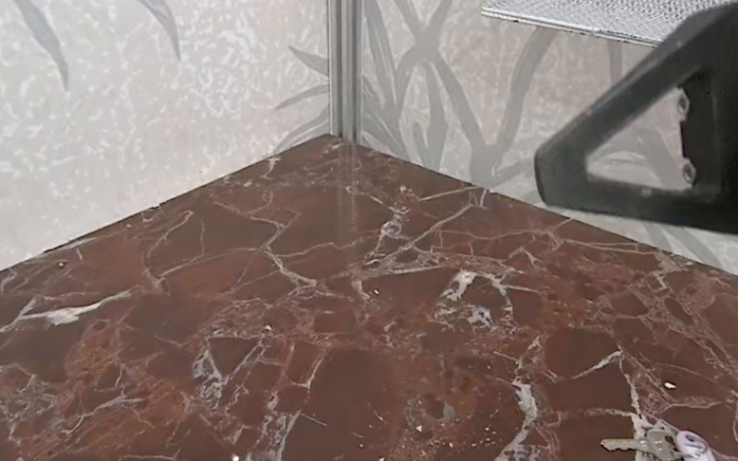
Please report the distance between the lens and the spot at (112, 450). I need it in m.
Maybe 0.416 m.
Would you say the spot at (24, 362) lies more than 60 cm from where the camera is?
no
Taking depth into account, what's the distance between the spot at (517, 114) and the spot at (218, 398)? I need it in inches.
Close to 19.2 in.
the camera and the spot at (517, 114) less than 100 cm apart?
yes
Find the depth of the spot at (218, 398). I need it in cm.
It's about 45.6 cm away.
